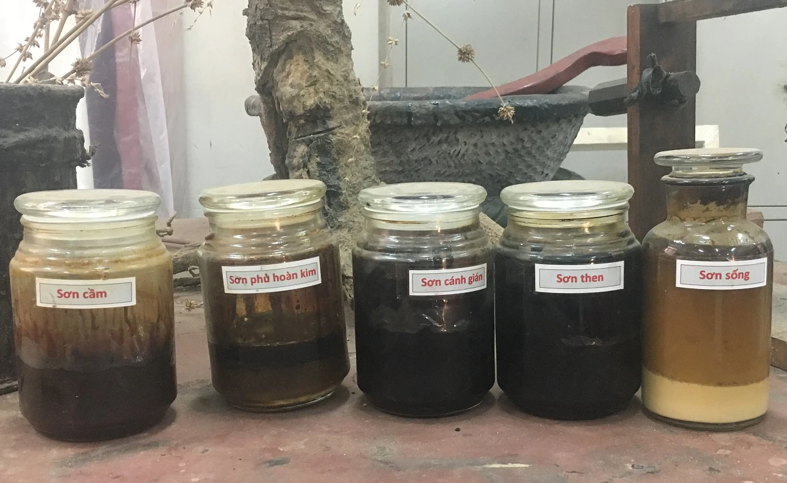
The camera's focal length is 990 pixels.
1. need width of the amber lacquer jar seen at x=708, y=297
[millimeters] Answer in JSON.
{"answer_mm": 81}
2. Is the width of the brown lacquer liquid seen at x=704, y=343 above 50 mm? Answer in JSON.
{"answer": true}
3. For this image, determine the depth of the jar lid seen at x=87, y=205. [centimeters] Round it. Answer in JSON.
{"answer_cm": 64}
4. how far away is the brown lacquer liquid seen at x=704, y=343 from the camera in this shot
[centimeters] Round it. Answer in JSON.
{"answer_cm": 63}
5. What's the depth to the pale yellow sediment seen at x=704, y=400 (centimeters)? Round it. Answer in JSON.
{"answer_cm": 64}
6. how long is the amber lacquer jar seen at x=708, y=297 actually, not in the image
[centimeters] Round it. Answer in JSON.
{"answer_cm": 18}
